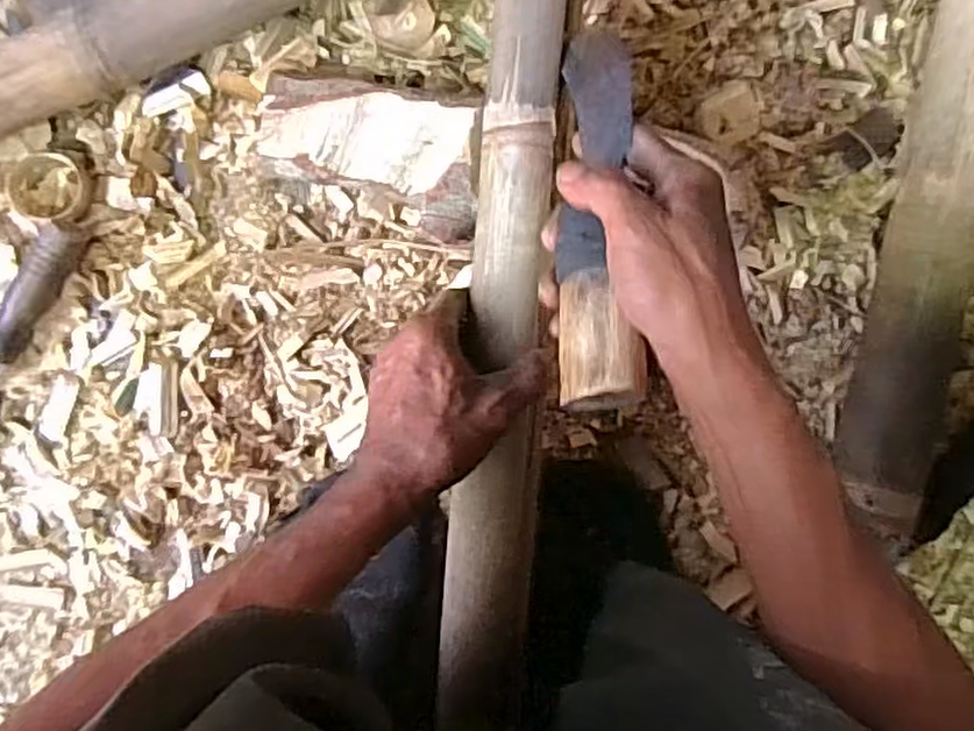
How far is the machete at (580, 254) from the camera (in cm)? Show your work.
Endpoints: (587, 30), (604, 410)
Actual span ≈ 20.0 cm
Span in the image = √((604 - 587)² + (410 - 30)²) = 380 px
Focal length ≈ 790 px
Depth = focal length · actual span / span in the image = 790 · 20.0 / 380 = 41.6 cm
